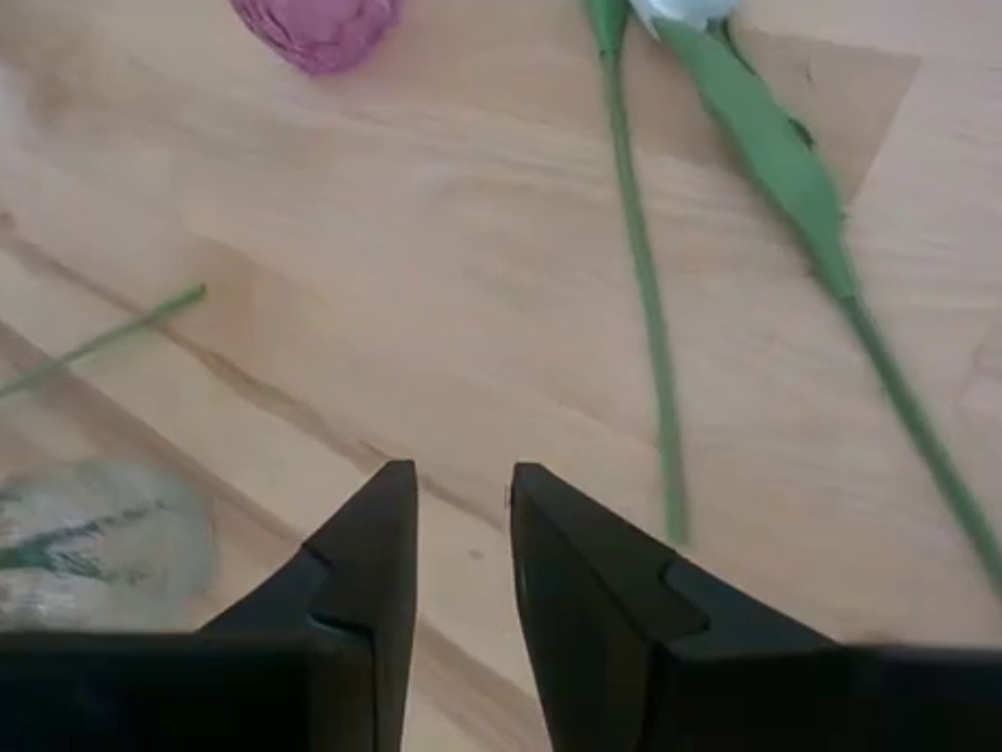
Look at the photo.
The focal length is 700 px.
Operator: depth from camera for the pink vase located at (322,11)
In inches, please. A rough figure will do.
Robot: Approximately 11 inches.
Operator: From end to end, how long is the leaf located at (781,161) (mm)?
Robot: Approximately 89 millimeters.
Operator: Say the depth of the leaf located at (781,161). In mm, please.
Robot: Approximately 209 millimeters.
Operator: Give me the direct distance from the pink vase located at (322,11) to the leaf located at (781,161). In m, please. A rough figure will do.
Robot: Approximately 0.18 meters.
